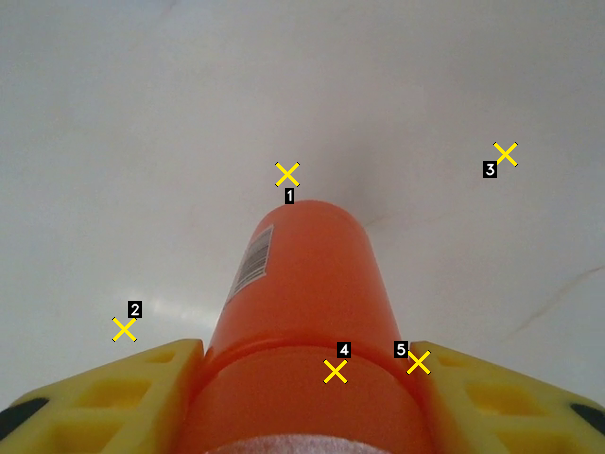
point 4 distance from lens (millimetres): 68
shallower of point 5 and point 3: point 5
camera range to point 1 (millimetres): 211
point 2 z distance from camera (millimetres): 239
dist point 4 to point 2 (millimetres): 213
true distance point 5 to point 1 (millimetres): 146
